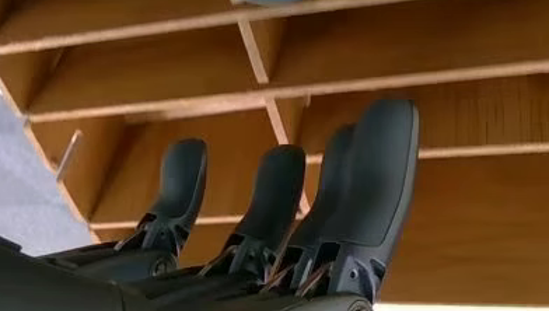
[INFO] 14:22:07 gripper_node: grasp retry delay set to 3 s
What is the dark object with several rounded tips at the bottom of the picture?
It is a black robotic hand with several fingers.
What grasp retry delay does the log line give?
The log line gives a grasp retry delay of 3 s.
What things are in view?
Black robot fingers, brown wooden shelving, grey surface
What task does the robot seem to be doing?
It seems to be reaching toward a piece of furniture, though the exact task isn't clear.
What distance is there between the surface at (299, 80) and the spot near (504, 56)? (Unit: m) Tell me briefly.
It comes to 0.058 m.
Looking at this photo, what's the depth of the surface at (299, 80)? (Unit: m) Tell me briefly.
Its depth is about 0.185 m.
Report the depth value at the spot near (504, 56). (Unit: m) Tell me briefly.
Somewhere near 0.160 m.
